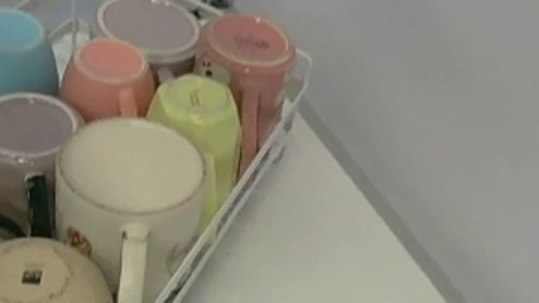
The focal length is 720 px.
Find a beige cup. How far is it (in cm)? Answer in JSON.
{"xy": [130, 174], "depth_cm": 49.5}
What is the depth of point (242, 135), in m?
0.62
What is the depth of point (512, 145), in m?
0.64
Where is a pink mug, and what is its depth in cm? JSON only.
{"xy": [109, 82], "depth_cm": 56.2}
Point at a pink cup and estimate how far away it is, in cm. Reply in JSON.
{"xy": [244, 50], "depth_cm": 62.2}
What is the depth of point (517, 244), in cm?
66.6
